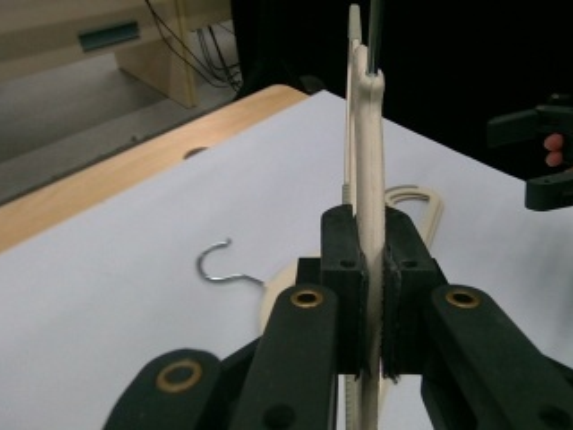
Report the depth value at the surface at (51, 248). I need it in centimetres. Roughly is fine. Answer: Its depth is about 41 cm.
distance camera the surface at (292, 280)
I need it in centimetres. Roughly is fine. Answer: Roughly 38 cm from the viewpoint.
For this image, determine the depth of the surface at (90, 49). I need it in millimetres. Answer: It's about 1366 mm away.
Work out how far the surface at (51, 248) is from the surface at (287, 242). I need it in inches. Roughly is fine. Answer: Straight line: 9 in.
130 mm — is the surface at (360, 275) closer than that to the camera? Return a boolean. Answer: True
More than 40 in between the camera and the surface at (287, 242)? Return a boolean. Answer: False
